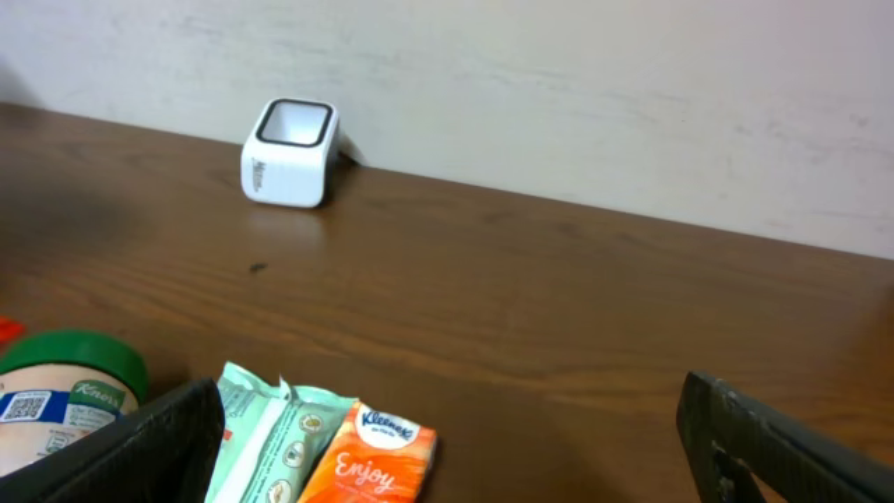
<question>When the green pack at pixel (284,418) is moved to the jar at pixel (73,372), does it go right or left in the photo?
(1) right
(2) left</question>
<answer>2</answer>
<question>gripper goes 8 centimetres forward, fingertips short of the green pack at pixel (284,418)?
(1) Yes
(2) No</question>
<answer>1</answer>
